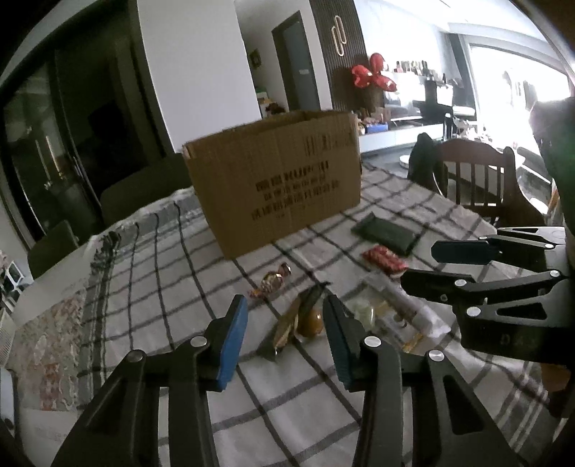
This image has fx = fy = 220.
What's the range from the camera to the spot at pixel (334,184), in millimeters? Approx. 297 millimeters.
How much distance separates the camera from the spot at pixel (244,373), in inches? Approx. 6.7 inches.
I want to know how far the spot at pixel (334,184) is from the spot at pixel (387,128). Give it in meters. Approx. 2.475 meters.
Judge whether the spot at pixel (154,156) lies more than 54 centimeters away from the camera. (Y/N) Y.
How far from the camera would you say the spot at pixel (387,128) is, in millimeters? Approx. 2110 millimeters.
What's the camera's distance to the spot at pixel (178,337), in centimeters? Approx. 20.9 centimeters.
